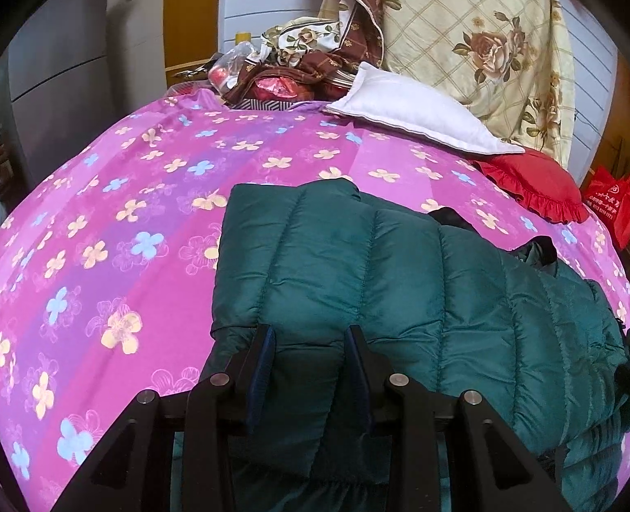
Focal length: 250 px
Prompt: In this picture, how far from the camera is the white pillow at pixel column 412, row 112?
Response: 431 mm

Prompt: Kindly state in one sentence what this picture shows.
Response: The picture shows a pair of black gripper fingers in front of a dark green quilted garment resting on a bed with a floral sheet.

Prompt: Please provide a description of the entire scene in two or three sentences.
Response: A dark green quilted garment lies on a bed covered with a pink and purple floral sheet, with two black gripper fingers in front of it. Behind it are a white pillow, a red ruffled cushion and a pile of patterned fabrics and other items. A beige cloth with a rose print hangs at the back, and a red bag is partly visible at the right edge.

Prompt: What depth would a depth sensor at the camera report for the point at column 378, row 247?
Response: 137 mm

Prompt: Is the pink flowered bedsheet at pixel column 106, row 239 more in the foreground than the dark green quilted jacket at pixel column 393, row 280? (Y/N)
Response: N

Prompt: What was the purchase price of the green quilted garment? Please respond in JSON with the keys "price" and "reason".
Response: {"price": null, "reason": "The purchase price cannot be determined from the photo."}

